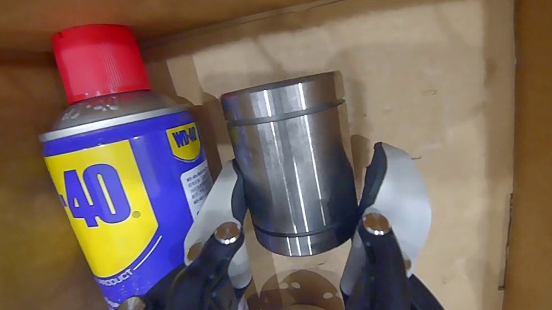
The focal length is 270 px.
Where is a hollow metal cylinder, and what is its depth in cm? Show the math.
Pixel: (285, 127)
Edge pixels: (279, 81), (313, 254)
Apparent size = √((313 − 279)² + (254 − 81)²) = 176 px
Real size ≈ 6.6 cm
Distance = focal length × real size / apparent size = 270 × 6.6 / 176 = 10.1 cm
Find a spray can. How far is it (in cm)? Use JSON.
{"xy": [123, 153], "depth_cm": 9.8}
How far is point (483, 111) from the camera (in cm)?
13.1
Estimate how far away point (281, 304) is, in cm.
18.2
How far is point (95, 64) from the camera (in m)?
0.102
